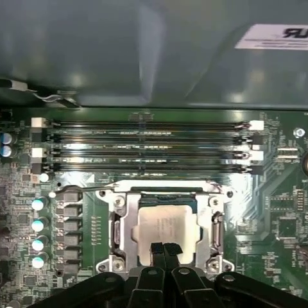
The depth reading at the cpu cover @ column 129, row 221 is 18.0 cm.
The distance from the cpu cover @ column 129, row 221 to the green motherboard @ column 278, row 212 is 11.2 cm.
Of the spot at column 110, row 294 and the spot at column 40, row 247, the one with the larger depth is the spot at column 40, row 247.
